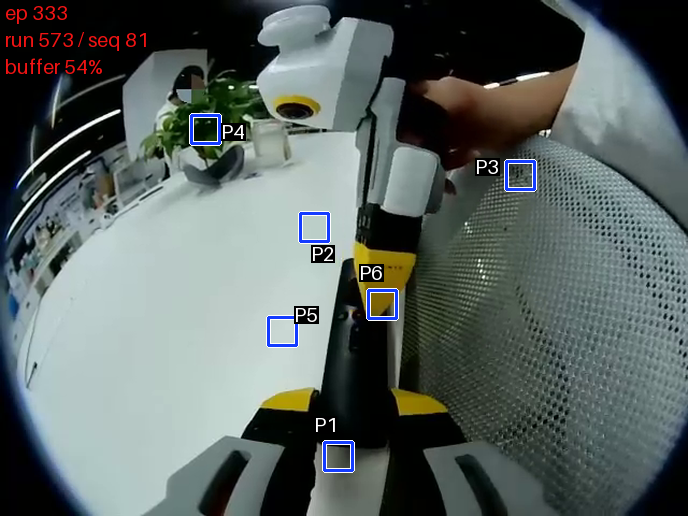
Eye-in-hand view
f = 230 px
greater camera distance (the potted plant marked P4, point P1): the potted plant marked P4
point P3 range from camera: 10.5 centimetres
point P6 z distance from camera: 12.8 centimetres
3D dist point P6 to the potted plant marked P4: 63.1 centimetres
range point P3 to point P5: 20.1 centimetres
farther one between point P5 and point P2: point P2
